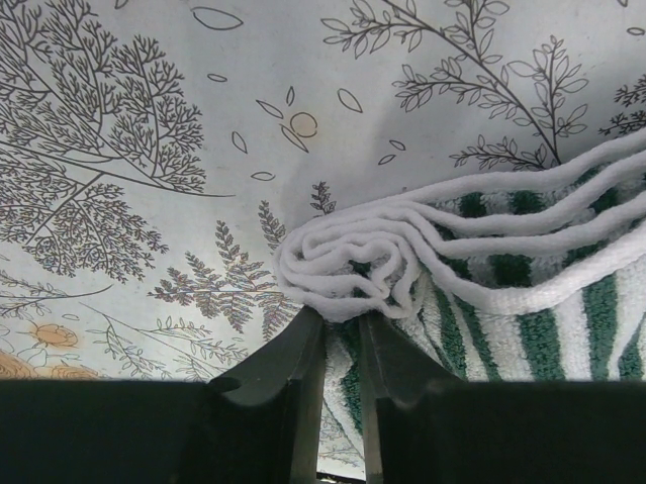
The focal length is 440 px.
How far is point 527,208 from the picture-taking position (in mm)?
120

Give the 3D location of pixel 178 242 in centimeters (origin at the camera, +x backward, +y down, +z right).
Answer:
(-15.2, 0.0, -4.9)

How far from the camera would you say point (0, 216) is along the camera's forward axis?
15.3 cm

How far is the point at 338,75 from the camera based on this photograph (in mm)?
107

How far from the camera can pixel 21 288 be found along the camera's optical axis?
180 mm

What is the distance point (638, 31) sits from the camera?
9.2cm

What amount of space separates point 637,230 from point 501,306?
3.7 cm

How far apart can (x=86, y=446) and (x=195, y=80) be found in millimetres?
98

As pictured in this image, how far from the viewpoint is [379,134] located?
11.6 centimetres

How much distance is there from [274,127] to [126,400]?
9.5 cm

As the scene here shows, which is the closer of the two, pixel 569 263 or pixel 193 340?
pixel 569 263

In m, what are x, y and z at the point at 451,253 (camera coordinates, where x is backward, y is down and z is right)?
(-0.118, 0.003, 0.035)

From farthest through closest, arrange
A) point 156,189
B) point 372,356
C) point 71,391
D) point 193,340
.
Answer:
point 193,340, point 156,189, point 372,356, point 71,391

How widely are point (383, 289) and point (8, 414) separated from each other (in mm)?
101

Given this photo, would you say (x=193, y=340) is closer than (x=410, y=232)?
No

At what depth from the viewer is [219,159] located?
128 millimetres

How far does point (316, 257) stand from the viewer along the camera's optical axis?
13.8cm

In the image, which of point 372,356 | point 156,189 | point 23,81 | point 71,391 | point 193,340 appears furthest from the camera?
point 193,340

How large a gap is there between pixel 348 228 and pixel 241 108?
0.152 feet

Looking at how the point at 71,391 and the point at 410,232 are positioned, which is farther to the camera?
the point at 410,232

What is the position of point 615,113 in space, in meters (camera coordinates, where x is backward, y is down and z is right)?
(-0.105, -0.033, 0.074)

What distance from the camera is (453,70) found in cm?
10.3
